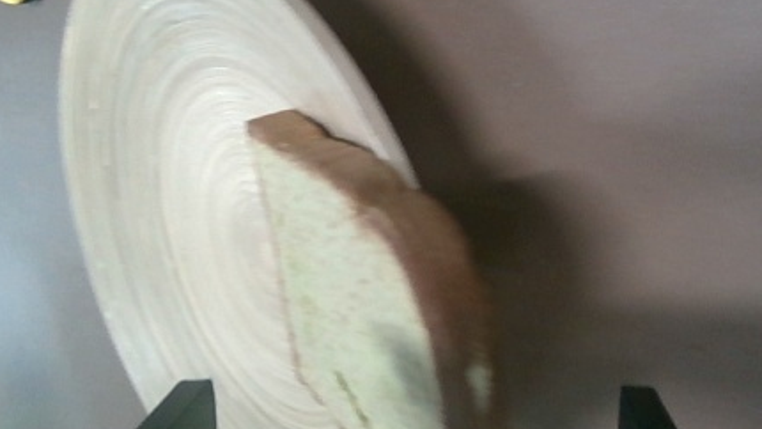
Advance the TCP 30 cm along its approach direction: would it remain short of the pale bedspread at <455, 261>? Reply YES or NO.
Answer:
I can't spot any pale bedspread.
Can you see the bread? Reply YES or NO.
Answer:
YES
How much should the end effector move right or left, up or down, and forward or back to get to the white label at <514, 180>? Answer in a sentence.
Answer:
I don't see the white label anywhere in the frame.
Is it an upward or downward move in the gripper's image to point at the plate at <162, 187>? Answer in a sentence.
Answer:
Per the wrist feed, pointing the jaws at the plate at <162, 187> needs a move up.
